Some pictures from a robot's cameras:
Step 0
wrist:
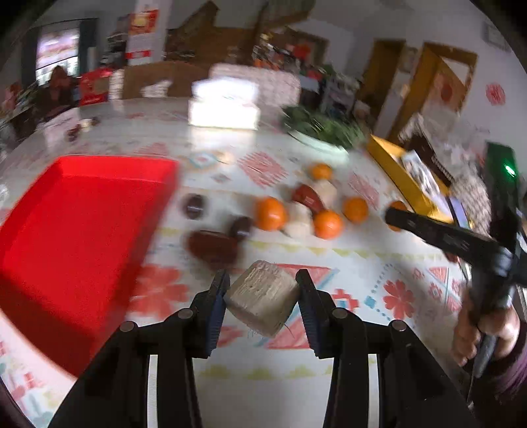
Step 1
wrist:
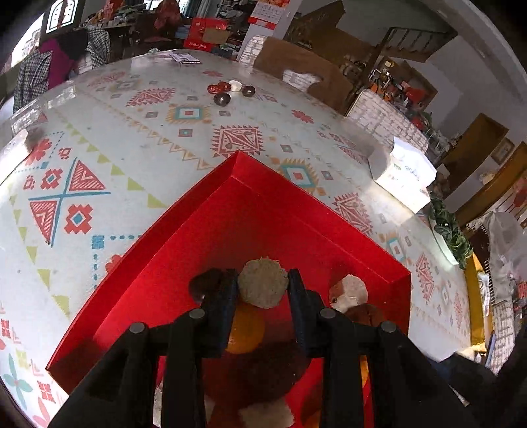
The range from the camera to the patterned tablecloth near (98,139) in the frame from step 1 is 16.6 cm.
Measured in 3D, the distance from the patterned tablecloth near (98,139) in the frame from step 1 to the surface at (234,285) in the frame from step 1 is 23.1 cm.
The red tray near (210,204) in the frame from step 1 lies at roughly 17.1 cm from the camera.
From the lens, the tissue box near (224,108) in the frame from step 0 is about 34.6 cm away.
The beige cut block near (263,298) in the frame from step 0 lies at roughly 10.0 cm from the camera.
